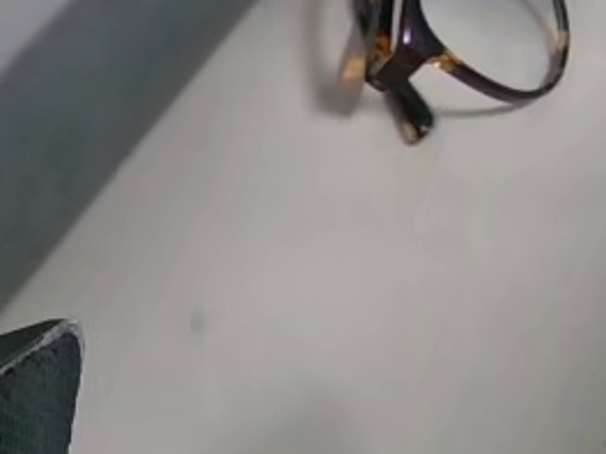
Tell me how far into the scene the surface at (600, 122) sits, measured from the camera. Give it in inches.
7.7 inches

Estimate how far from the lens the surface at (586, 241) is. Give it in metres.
0.176 metres

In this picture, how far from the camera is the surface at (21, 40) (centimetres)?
18.7 centimetres

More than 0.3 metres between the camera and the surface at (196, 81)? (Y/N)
N

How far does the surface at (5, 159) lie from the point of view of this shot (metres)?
0.142 metres

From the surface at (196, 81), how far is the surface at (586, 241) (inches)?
3.3 inches

